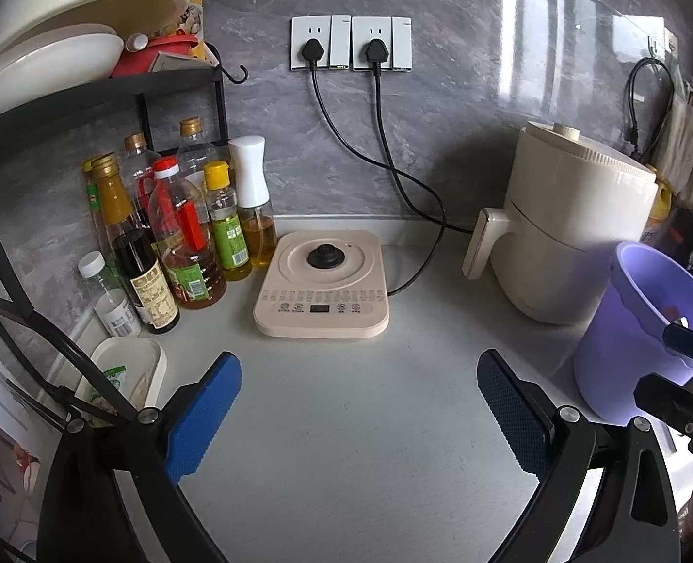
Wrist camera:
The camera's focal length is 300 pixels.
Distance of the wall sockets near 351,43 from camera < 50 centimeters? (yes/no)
Yes

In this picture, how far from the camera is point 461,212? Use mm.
500

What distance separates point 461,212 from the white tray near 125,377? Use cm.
58.0

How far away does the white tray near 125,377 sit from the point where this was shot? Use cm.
27.6

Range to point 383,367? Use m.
0.330

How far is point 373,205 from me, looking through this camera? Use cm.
50.0

